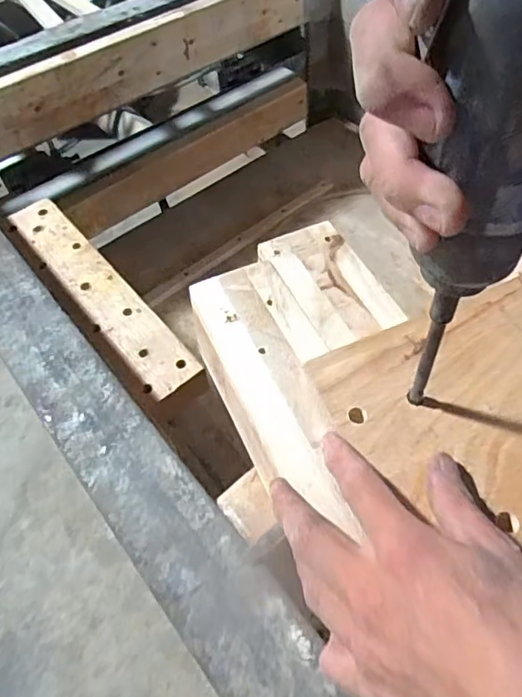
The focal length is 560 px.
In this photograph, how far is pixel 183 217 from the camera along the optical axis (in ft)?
3.929

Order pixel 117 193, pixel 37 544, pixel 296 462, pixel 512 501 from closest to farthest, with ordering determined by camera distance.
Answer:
pixel 512 501
pixel 296 462
pixel 117 193
pixel 37 544

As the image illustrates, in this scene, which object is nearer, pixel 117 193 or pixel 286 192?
pixel 117 193

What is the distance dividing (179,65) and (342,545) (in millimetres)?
851

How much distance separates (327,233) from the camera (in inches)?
16.48

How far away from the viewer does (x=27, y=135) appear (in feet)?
2.624

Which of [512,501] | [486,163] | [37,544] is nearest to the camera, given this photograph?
[486,163]

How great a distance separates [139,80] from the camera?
2.808 feet

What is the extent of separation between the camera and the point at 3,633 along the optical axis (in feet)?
3.805

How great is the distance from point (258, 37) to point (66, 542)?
106.4 cm

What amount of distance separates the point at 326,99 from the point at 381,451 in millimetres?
1233

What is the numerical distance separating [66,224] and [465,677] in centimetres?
58.4

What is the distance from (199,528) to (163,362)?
0.182 metres

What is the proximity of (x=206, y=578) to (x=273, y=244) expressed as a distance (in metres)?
0.225

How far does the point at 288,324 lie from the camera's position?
37.0 centimetres

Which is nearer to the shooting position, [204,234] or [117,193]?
[117,193]

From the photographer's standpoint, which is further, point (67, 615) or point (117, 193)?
point (67, 615)

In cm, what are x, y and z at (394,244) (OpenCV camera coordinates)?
(27.5, -21.7, 112.4)

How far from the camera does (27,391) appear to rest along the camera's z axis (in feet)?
1.508

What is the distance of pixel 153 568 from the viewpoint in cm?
38.5

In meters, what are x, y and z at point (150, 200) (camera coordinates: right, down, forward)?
(-0.210, -0.288, 1.042)

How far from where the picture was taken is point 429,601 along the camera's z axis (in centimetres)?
22.4

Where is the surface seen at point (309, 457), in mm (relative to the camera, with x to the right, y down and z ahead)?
(27, 58, 321)
